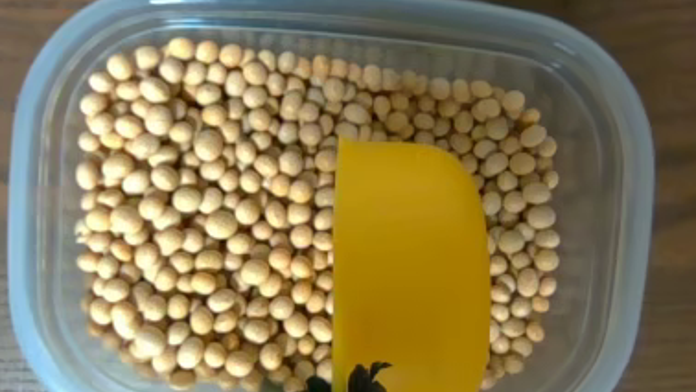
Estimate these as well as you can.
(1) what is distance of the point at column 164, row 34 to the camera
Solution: ~15.1 centimeters
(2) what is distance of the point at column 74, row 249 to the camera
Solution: ~15.5 centimeters
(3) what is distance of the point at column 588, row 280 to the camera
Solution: ~16.6 centimeters
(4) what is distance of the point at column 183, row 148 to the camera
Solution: ~16.3 centimeters
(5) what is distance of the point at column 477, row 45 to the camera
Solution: ~15.9 centimeters
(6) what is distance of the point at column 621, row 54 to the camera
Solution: ~22.9 centimeters
